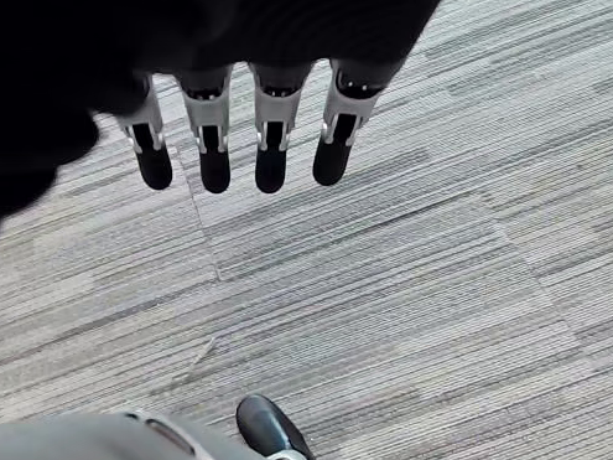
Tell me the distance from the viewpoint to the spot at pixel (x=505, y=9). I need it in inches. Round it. Looks like 33 inches.
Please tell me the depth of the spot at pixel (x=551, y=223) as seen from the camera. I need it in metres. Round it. 0.64 metres or so.
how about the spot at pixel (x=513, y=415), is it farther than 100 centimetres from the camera nope
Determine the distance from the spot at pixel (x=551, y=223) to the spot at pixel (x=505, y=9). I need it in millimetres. Around 459 millimetres, point to point.
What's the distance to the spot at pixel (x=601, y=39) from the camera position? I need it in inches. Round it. 31 inches from the camera.
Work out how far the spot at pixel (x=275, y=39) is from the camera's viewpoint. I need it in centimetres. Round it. It's about 8 centimetres away.
